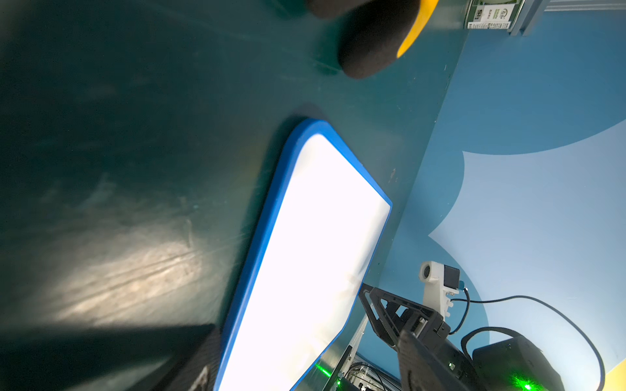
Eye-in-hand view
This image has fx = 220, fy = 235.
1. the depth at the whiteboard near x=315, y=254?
Approximately 15.4 cm
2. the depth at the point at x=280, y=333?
Approximately 15.2 cm
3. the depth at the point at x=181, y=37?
Approximately 4.9 cm
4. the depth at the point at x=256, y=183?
Approximately 8.5 cm
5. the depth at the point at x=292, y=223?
Approximately 11.3 cm
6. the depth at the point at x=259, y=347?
Approximately 13.2 cm
